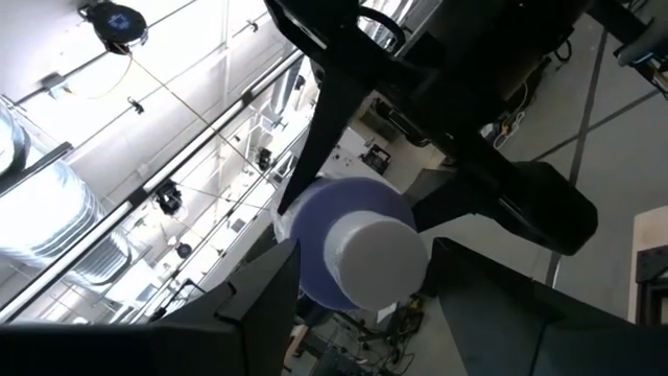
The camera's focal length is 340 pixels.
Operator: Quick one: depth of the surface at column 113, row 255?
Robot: The camera is 3.89 meters from the surface at column 113, row 255.
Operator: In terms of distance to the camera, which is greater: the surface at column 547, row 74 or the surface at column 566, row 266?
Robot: It would be the surface at column 547, row 74.
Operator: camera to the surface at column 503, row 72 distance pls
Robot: Roughly 0.14 meters from the viewpoint.
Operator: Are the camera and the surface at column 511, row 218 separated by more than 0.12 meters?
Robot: Yes.
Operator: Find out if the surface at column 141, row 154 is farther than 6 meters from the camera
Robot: No.
